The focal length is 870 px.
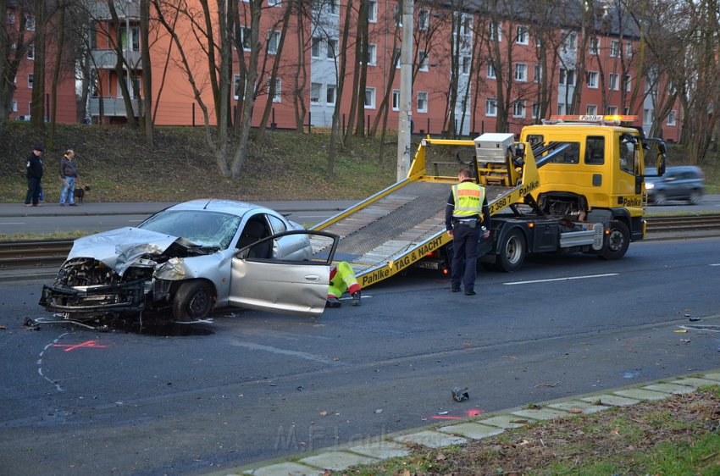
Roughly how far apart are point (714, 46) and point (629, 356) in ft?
158

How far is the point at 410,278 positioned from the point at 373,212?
1.40 metres

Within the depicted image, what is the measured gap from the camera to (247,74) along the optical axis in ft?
111

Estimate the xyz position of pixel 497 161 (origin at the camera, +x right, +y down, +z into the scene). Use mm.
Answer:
(2541, -1415, 16141)

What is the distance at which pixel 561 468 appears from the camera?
5.02m

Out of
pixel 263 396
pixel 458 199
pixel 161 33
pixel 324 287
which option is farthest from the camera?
pixel 161 33

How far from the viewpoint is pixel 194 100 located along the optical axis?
5550 cm

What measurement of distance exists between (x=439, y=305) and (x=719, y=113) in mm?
50054

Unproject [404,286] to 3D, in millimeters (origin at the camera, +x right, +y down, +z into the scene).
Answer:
(718, 787, 14117)

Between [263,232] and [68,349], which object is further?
[263,232]

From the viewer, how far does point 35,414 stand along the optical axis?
6.68 metres

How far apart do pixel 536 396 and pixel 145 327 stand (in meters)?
4.75

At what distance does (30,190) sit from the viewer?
84.7 feet

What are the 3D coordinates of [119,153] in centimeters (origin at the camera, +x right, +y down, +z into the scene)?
(-946, -331, 3431)

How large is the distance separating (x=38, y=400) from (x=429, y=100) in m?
62.5

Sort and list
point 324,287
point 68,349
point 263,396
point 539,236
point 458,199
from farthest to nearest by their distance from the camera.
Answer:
point 539,236
point 458,199
point 324,287
point 68,349
point 263,396

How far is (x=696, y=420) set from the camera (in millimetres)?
5973

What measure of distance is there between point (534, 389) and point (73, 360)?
4.36 m

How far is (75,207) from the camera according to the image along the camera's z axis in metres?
26.5

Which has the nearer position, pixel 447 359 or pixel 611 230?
pixel 447 359

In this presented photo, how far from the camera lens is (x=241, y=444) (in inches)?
240

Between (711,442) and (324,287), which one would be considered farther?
(324,287)

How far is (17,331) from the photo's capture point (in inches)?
376
